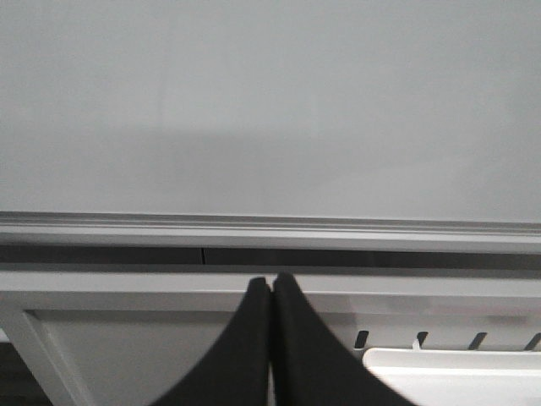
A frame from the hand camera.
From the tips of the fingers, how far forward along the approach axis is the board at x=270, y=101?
10.8 cm

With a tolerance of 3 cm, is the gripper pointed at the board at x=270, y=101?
no

